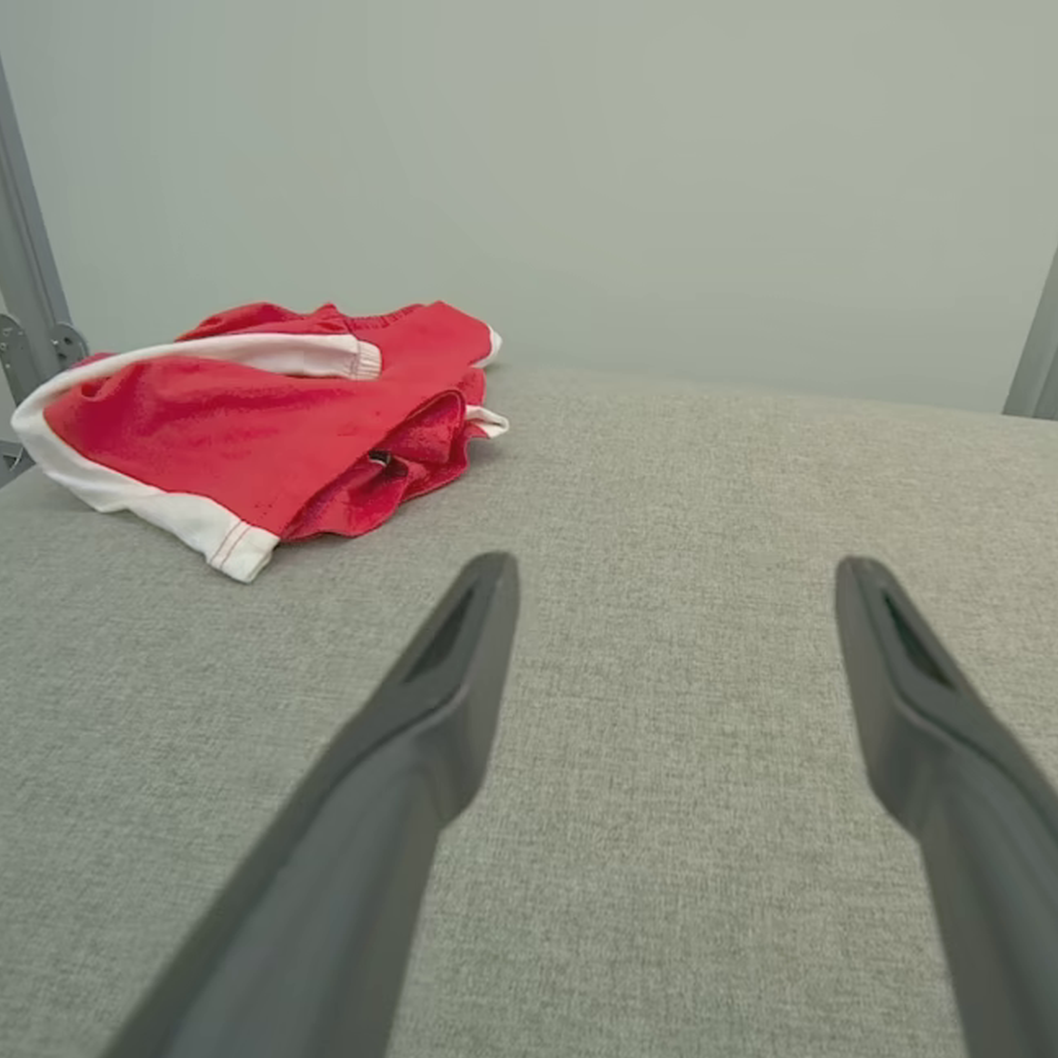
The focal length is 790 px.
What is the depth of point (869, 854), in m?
0.212
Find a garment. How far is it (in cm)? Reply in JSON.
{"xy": [255, 431], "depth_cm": 33.7}
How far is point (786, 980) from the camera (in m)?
0.186
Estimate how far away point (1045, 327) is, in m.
0.742
